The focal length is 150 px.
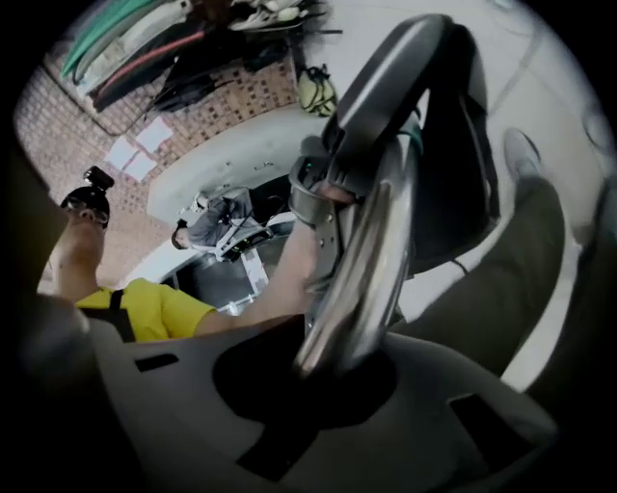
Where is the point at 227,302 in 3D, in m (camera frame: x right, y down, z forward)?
(-1.075, 0.765, 1.658)

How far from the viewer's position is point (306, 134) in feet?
3.370

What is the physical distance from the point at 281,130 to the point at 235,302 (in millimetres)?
1914

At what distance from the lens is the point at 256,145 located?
0.946m

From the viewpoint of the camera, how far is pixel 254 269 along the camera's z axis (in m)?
1.746

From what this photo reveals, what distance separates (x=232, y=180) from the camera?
3.672 ft

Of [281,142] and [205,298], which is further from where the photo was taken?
[205,298]

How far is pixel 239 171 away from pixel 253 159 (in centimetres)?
15.8

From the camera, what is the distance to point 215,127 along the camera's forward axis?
35.79 inches

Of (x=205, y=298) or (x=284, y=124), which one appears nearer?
(x=284, y=124)

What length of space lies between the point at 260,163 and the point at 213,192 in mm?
491

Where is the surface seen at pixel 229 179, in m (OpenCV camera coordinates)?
(-0.685, -0.551, 1.092)

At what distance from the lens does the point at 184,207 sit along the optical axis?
1059mm

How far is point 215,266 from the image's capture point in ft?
5.841

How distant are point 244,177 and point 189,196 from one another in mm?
512

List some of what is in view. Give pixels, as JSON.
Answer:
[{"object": "shiny metal pole", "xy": [362, 259]}]

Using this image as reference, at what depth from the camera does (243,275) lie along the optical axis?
1.740 metres
